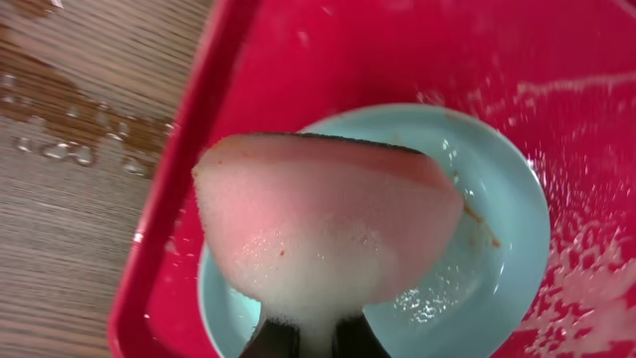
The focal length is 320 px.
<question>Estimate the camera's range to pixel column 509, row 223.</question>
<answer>About 0.184 meters.</answer>
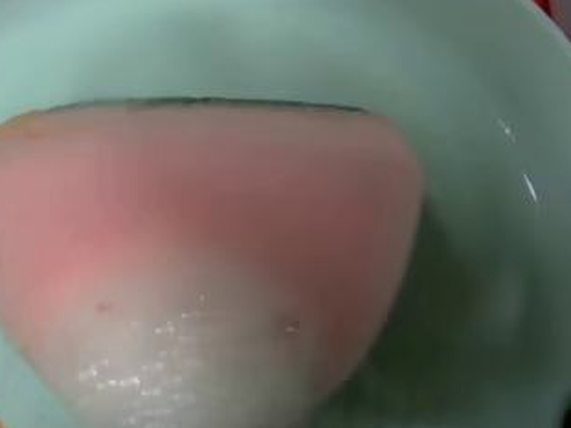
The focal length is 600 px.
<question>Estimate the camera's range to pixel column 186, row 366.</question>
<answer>About 0.072 meters.</answer>
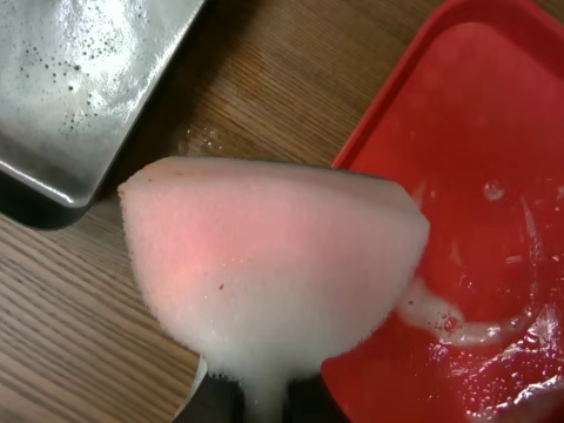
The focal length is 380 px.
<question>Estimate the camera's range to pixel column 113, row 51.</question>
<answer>About 0.220 meters.</answer>
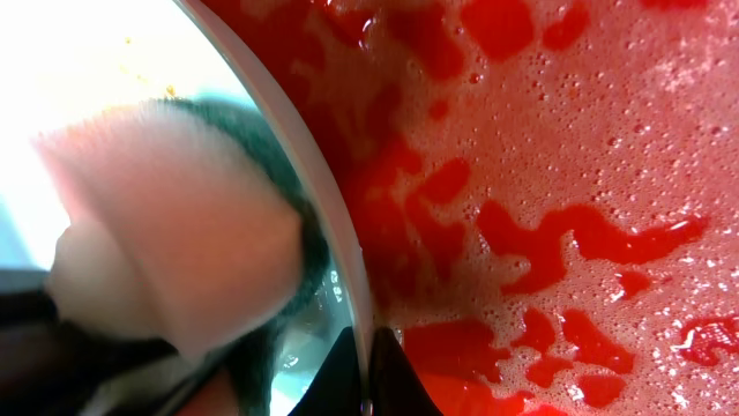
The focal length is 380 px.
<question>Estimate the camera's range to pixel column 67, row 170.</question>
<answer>About 0.062 meters.</answer>
